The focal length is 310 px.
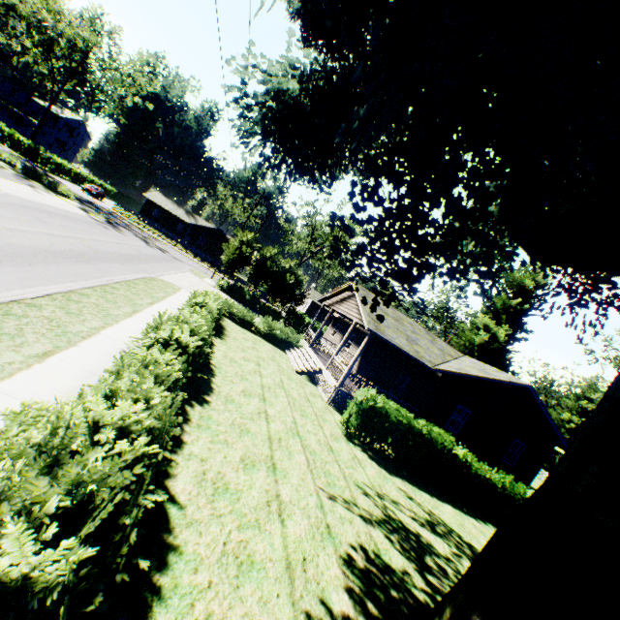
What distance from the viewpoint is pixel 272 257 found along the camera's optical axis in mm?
35500

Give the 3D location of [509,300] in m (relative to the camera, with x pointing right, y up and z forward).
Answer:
(20.95, 0.97, 32.62)

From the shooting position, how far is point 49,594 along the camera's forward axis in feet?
7.97

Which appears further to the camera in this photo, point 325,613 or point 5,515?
point 325,613

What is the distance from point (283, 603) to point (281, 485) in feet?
8.92

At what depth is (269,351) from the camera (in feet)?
65.2

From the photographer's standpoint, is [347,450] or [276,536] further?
[347,450]

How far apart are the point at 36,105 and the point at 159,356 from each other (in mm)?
78702

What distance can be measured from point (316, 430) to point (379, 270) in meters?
7.62

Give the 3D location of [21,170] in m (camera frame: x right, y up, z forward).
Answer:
(-26.76, 13.00, 28.78)

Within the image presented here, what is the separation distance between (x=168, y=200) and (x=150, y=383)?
6840 centimetres

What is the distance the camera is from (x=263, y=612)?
173 inches

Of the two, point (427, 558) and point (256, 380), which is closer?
point (427, 558)

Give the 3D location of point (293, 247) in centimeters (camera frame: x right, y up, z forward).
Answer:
(-283, 1042, 5169)

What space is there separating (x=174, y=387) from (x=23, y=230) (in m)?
12.9

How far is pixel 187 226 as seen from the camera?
62.5 meters

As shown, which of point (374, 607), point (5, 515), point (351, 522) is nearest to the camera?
point (5, 515)

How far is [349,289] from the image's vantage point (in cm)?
758

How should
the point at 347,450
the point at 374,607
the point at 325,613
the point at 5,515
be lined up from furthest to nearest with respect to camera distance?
the point at 347,450 → the point at 374,607 → the point at 325,613 → the point at 5,515

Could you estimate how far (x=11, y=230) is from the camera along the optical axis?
42.6 feet

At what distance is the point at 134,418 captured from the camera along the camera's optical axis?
4617 mm

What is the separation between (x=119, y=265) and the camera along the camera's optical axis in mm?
17938

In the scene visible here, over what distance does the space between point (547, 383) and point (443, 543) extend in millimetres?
77984
